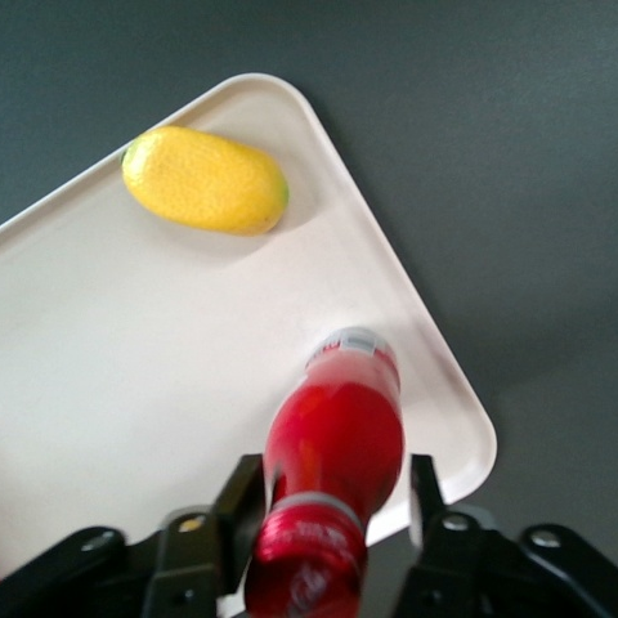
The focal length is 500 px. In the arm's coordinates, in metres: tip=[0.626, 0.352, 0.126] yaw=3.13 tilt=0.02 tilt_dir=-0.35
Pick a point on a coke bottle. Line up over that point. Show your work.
Coke bottle: pixel (334, 444)
Going straight down, the gripper lands at: (330, 480)
Gap right in the picture ≈ 0.002 m
Gap up in the picture ≈ 0.013 m
Picture right, in the arm's axes = (cos(yaw), sin(yaw)) = (cos(3.13), sin(3.13)) = (-1.000, 0.012)
Picture up, in the arm's axes = (-sin(yaw), cos(yaw)) = (-0.012, -1.000)
Move = gap right × picture right + gap up × picture up = 0.002 × (-1.000, 0.012) + 0.013 × (-0.012, -1.000) = (-0.002, -0.013) m
New position = tip + move = (0.626, 0.352) + (-0.002, -0.013) = (0.624, 0.339) m
Length of the move = √((-0.002)² + (-0.013)²) = 0.013 m
Lined up before moving (within 0.02 m)? 0.013 < 0.02, so yes
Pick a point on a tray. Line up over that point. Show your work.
Tray: pixel (98, 374)
Going straight down, the gripper lands at: (330, 480)
Gap right in the picture ≈ -0.147 m
Gap up in the picture ≈ 0.001 m
Picture right, in the arm's axes = (cos(yaw), sin(yaw)) = (cos(3.13), sin(3.13)) = (-1.000, 0.012)
Picture up, in the arm's axes = (-sin(yaw), cos(yaw)) = (-0.012, -1.000)
Move = gap right × picture right + gap up × picture up = -0.147 × (-1.000, 0.012) + 0.001 × (-0.012, -1.000) = (0.147, -0.003) m
New position = tip + move = (0.626, 0.352) + (0.147, -0.003) = (0.773, 0.349) m
Length of the move = √(0.147² + (-0.003)²) = 0.147 m
Lined up before moving (within 0.02 m)? 0.147 ≥ 0.02, so no
